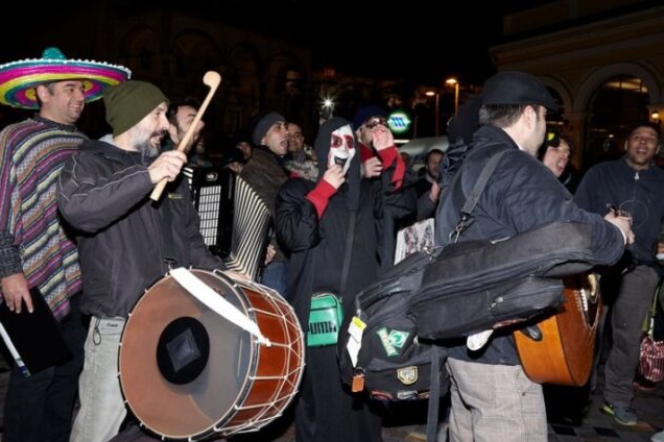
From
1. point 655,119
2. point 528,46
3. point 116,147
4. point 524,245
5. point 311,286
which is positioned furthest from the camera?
point 528,46

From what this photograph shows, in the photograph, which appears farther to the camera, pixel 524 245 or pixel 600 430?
pixel 600 430

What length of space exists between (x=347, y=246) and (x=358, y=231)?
15cm

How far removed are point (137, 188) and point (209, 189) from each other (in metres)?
1.78

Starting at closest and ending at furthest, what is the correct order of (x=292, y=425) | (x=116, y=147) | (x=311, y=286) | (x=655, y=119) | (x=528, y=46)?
(x=116, y=147) < (x=311, y=286) < (x=292, y=425) < (x=655, y=119) < (x=528, y=46)

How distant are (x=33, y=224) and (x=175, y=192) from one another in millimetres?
1079

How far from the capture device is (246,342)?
2.51 meters

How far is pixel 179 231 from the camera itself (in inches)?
126

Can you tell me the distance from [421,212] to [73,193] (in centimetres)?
280

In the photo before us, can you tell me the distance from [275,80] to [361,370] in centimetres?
3012

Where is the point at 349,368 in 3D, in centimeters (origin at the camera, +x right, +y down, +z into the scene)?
(8, 71, 274)

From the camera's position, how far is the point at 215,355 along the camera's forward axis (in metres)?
2.56

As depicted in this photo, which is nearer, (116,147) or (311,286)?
(116,147)

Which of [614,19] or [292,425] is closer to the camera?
[292,425]

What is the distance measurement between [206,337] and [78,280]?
1711 millimetres

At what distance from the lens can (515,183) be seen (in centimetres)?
250

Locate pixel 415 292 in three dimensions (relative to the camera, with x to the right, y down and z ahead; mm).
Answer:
(354, 306, 2458)

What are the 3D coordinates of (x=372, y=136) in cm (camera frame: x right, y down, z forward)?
(30, -65, 433)

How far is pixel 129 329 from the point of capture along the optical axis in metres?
2.68

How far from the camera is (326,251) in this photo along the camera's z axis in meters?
3.74

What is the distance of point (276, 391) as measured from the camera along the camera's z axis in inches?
103

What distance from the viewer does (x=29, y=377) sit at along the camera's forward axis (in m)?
3.49

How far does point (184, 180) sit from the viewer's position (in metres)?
3.41
